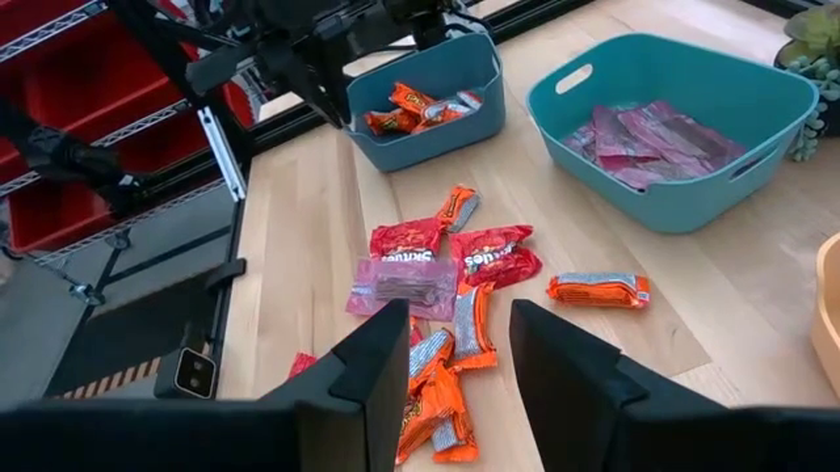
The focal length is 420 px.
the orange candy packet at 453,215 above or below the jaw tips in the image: Above
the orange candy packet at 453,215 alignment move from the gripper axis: Right by 2 centimeters, down by 8 centimeters
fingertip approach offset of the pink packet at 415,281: 28 centimeters
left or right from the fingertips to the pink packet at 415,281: Left
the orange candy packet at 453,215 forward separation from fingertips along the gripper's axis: 33 centimeters
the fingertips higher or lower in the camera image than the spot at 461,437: Higher
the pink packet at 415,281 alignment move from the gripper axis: Left by 2 centimeters, down by 13 centimeters
